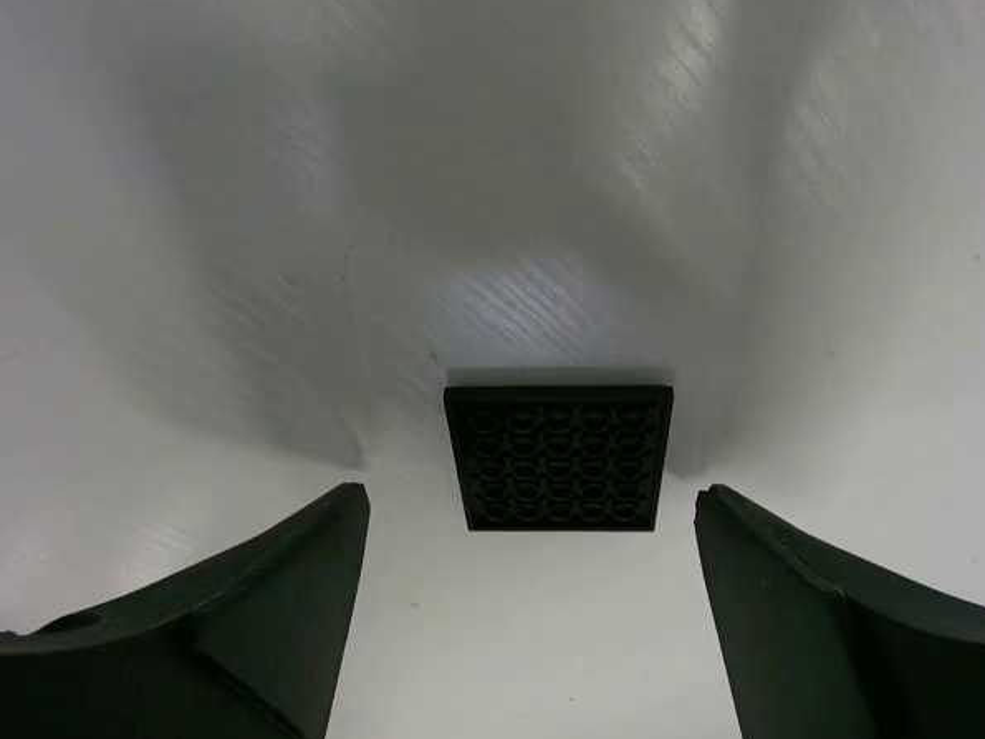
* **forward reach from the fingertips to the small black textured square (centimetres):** 0.7
